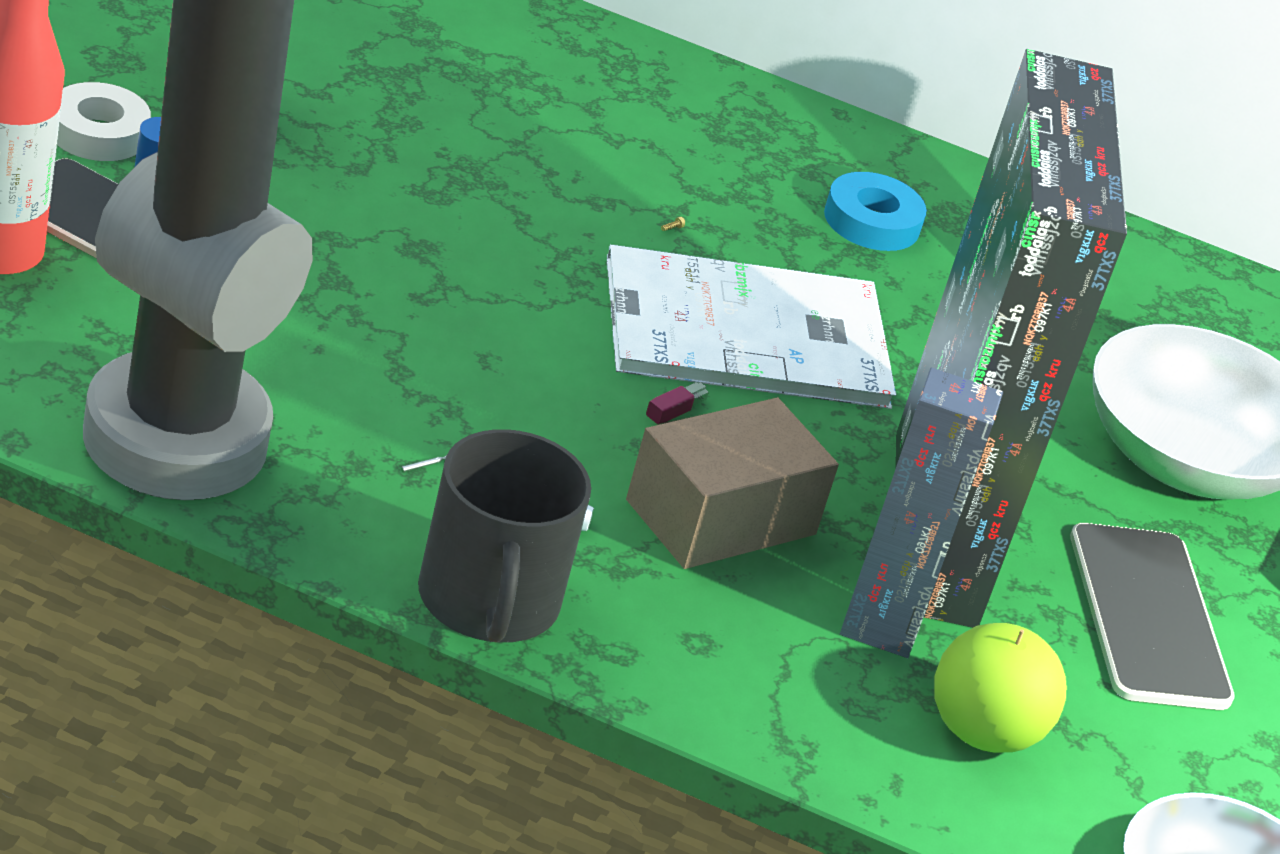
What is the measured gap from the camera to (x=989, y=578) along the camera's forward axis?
186.5 cm

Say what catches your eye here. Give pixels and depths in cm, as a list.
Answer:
- phone (1150, 617): 192.2 cm
- bowl (1192, 409): 211.6 cm

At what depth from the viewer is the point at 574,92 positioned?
2280mm

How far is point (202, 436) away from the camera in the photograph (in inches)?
71.75

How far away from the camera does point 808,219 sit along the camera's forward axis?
2.212 meters

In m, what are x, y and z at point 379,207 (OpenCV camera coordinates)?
(-0.180, -0.151, 2.109)

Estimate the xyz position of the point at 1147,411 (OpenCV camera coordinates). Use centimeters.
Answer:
(34.9, -1.1, 210.4)

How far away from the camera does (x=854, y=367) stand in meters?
2.059

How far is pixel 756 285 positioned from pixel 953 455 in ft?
1.248

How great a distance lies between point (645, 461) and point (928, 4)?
0.561 meters

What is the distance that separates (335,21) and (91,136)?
281mm

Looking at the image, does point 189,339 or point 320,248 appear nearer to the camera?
point 189,339

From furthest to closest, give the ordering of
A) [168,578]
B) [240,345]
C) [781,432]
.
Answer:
1. [168,578]
2. [781,432]
3. [240,345]

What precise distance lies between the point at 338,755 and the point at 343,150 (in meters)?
0.759

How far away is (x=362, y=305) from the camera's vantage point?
2.017 metres

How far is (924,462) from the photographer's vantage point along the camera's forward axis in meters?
1.770

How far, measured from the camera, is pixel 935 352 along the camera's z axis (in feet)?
6.362

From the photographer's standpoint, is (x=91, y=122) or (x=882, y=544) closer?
(x=882, y=544)
